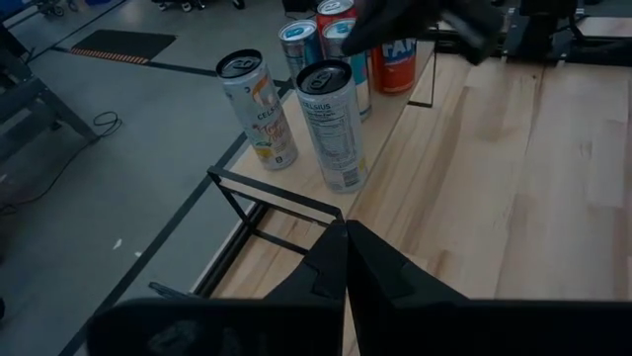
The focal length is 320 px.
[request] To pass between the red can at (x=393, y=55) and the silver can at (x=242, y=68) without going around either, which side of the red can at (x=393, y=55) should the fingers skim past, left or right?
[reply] left
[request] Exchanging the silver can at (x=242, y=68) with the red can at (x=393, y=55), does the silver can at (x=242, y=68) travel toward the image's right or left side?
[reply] right
